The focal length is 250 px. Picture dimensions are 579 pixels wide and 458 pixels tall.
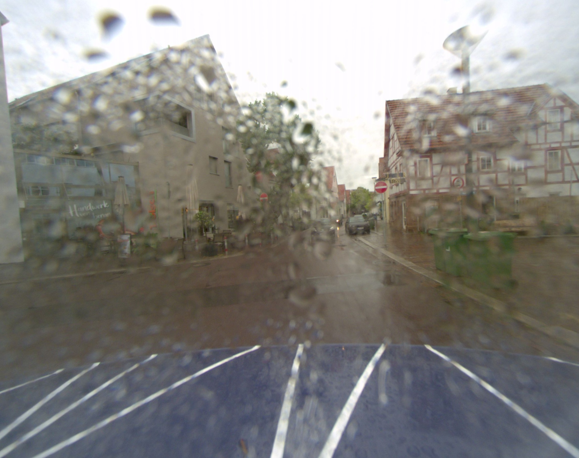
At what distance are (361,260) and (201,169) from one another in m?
14.5

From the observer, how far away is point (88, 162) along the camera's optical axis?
1435cm

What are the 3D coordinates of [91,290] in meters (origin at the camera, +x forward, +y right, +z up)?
(6.72, -5.12, -1.59)

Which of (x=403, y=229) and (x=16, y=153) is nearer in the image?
(x=16, y=153)

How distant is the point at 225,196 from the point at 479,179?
18.7 meters

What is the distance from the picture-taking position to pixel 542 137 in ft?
50.2

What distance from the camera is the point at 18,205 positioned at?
40.6ft

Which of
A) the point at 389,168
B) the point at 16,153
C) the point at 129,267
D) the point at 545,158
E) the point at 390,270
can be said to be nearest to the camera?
the point at 390,270

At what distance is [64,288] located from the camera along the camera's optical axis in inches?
281

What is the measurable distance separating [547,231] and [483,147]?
7.00m

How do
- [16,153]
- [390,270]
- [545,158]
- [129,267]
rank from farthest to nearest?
1. [545,158]
2. [16,153]
3. [129,267]
4. [390,270]

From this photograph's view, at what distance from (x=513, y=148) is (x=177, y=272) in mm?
20105

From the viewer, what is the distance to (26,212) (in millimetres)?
12590

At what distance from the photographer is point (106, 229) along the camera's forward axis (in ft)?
49.5

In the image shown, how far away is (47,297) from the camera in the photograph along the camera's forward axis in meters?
6.31

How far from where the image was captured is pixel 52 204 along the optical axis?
13.3 m

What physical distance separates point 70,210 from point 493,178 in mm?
25012

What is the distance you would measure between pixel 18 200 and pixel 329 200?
5193 centimetres

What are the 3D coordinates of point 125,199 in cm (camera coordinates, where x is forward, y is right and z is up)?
(1384, -889, 164)

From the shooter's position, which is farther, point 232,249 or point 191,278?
point 232,249

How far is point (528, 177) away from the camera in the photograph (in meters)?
15.6

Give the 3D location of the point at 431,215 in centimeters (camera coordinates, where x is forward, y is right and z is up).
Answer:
(1592, 953, 91)
